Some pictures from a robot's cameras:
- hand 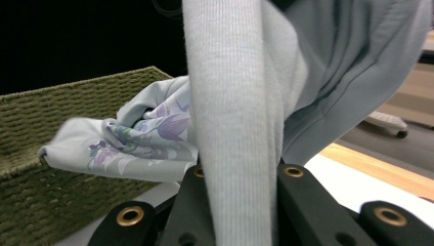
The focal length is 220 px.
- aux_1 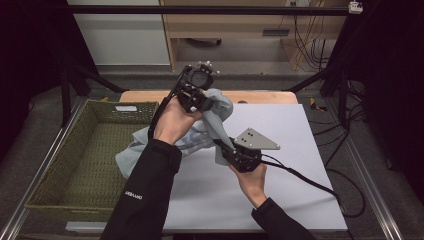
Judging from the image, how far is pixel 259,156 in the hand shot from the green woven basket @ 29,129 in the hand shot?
Approximately 52.1 cm.
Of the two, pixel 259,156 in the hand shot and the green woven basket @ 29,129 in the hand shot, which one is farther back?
The green woven basket @ 29,129 in the hand shot is further.
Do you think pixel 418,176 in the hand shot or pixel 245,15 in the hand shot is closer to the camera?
That would be pixel 245,15 in the hand shot.
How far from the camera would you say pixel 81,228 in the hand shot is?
I'd say 29.5 cm.
